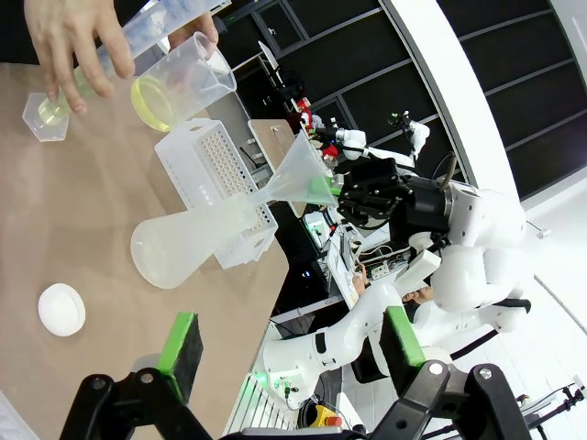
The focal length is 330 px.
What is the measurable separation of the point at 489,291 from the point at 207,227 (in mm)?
482

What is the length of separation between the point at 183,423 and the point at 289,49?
4.693 metres

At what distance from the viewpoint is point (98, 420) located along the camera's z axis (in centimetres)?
7.3

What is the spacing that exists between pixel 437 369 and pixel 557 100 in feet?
18.002

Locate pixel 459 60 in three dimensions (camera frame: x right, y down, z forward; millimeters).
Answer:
(2191, -2167, 3574)

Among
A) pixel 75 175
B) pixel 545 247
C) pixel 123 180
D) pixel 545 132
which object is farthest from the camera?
pixel 545 132

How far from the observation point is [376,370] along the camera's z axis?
87.84 inches

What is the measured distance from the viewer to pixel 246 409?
27.14 inches

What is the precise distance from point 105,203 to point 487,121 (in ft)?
15.441

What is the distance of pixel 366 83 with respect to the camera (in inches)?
161.32

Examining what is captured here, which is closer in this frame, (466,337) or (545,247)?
(466,337)

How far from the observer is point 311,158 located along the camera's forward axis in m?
0.368

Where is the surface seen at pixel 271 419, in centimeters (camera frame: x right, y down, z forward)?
(-5.2, 49.7, 76.0)

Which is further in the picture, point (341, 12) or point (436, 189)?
point (341, 12)

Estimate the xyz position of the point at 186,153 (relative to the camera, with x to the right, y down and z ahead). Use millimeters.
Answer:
(-184, -128, 552)

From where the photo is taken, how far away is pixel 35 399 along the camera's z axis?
20.1 centimetres

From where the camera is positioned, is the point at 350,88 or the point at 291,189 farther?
the point at 350,88

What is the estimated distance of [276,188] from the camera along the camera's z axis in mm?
391

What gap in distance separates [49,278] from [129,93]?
416 mm

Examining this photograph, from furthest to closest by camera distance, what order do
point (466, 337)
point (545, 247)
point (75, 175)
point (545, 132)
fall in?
point (545, 132), point (545, 247), point (466, 337), point (75, 175)

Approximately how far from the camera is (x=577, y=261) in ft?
9.176

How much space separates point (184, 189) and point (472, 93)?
4.415 meters

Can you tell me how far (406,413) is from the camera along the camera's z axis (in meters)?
0.077
